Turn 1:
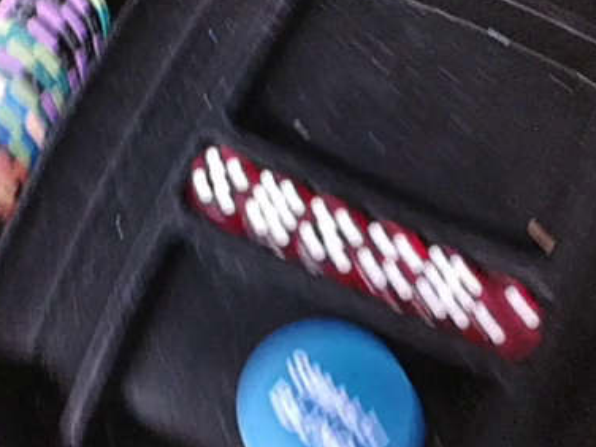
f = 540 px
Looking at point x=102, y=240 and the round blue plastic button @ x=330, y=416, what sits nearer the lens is the round blue plastic button @ x=330, y=416.
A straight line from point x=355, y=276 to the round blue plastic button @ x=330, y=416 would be 4 cm long.
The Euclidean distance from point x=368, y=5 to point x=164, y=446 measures 15 cm.
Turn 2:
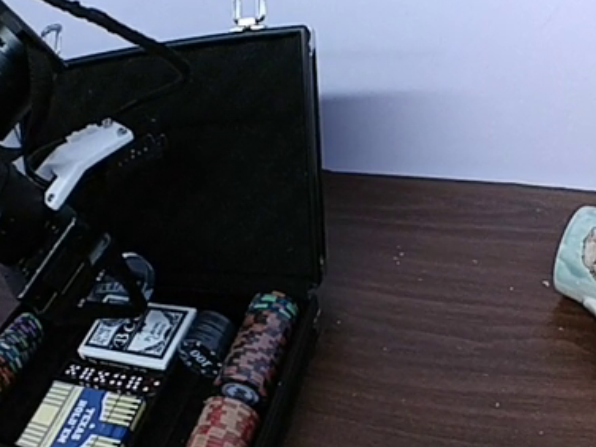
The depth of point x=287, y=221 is 43 cm.
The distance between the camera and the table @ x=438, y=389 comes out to 36 cm.
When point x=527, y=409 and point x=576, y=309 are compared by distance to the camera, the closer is point x=527, y=409.
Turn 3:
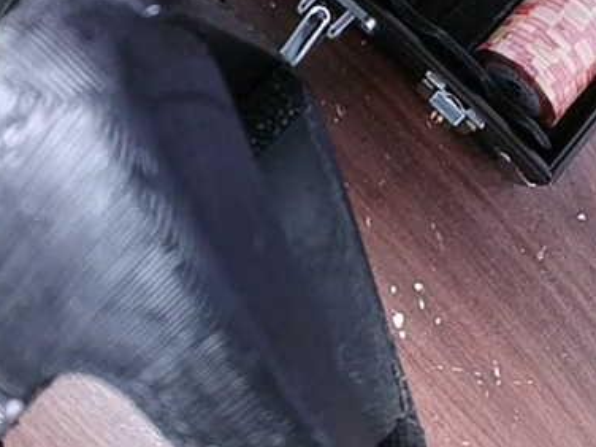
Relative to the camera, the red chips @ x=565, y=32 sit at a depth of 16 cm.
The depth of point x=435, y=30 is 17 cm.
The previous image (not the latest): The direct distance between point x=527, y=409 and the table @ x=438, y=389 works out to 7 cm.
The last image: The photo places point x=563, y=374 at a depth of 21 cm.
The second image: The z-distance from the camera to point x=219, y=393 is 36 cm.
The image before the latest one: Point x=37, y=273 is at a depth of 30 cm.
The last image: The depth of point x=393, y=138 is 21 cm.
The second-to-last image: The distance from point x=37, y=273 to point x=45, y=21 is 57 cm.
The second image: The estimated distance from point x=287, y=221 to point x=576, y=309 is 25 cm.
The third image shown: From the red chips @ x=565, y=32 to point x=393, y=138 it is 8 cm.
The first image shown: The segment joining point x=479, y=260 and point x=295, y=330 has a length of 5 cm.
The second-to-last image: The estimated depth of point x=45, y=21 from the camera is 70 cm.
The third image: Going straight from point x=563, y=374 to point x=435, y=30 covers 15 cm.
